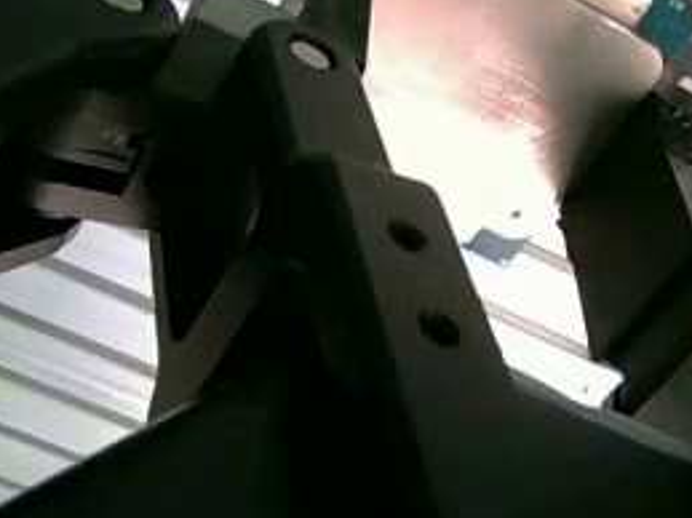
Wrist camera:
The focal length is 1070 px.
1. Depth to the spot at (482, 388), please.
Around 7.6 cm.
2. From the camera, how far is the spot at (484, 516)?
Around 6.7 cm.
3. Which is nearer to the camera, would you say: the spot at (415, 481) or the spot at (207, 100)?
The spot at (415, 481).
4. distance from camera to the spot at (663, 220)?
Around 13.2 cm.
5. At what distance from the camera does the spot at (455, 465) appear?
Around 6.9 cm.
6. how far is the spot at (455, 465) from the spot at (677, 361) in real life
Around 6.0 cm.
